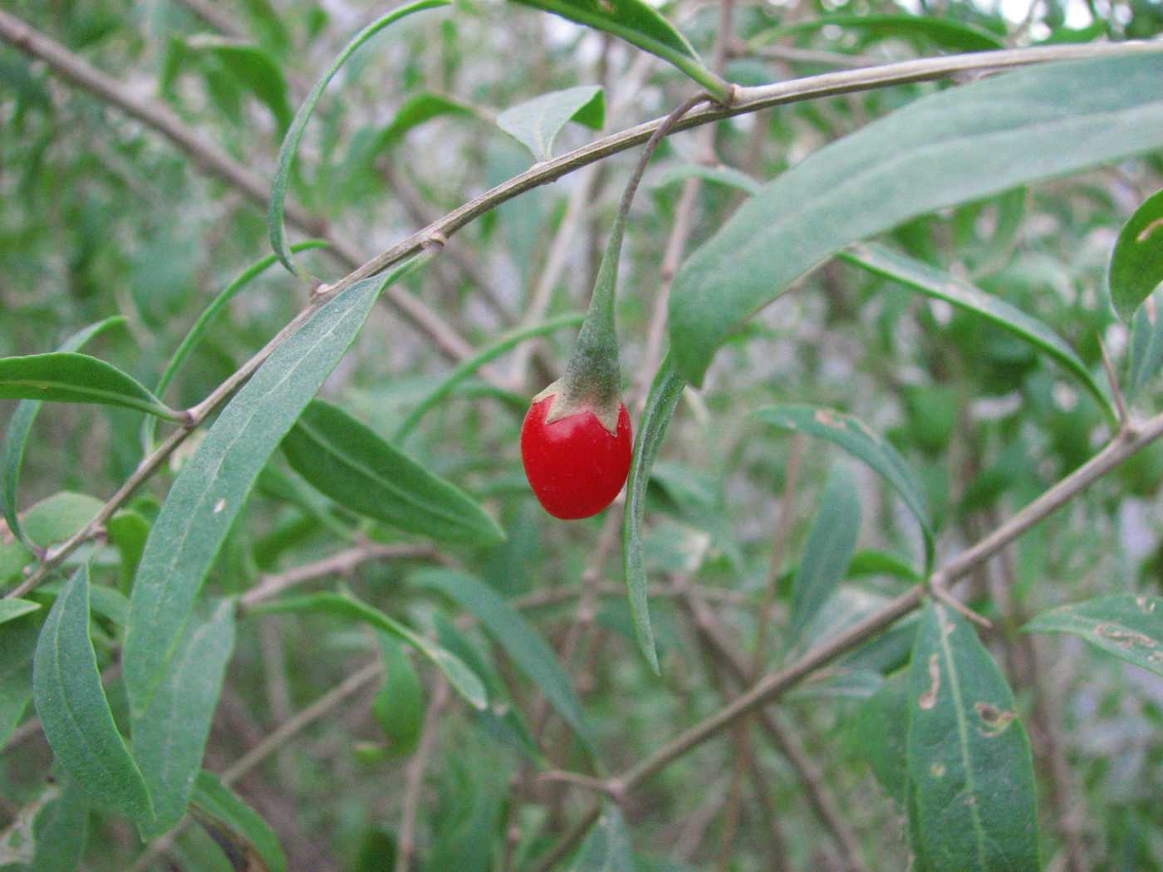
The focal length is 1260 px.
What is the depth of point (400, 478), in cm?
13.2
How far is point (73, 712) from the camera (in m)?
0.105
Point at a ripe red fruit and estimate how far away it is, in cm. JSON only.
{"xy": [573, 458], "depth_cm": 10.7}
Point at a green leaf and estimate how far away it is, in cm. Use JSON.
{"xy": [227, 482], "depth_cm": 9.4}
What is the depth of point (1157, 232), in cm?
10.7
